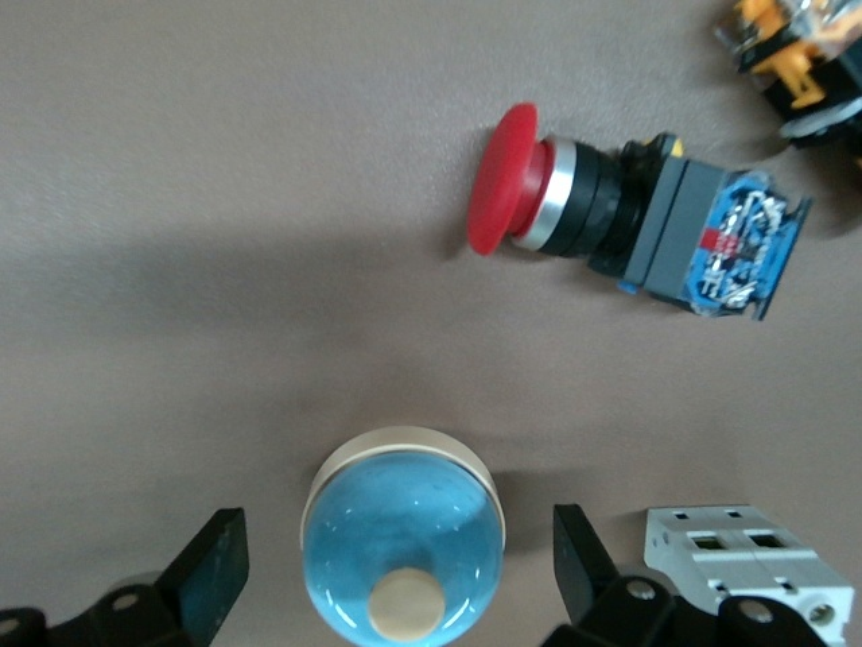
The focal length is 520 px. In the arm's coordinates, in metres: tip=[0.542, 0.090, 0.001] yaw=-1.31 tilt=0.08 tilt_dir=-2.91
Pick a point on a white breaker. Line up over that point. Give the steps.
White breaker: pixel (717, 551)
Going straight down, the gripper lands at: (399, 515)
Gap right in the image: about 0.091 m
Gap up in the image: about -0.003 m
Image right, in the arm's axes = (cos(yaw), sin(yaw)) = (cos(-1.31), sin(-1.31)) = (0.258, -0.966)
Image up, in the arm's axes = (-sin(yaw), cos(yaw)) = (0.966, 0.258)
Move = gap right * image right + gap up * image up = 0.091 * (0.258, -0.966) + (-0.003) * (0.966, 0.258) = (0.021, -0.089) m
New position = tip + move = (0.542, 0.090) + (0.021, -0.089) = (0.563, 0.001) m
Distance to move = sqrt(0.021^2 + (-0.089)^2) = 0.091 m
Already lined up (within 0.02 m)? 0.091 >= 0.02, so no
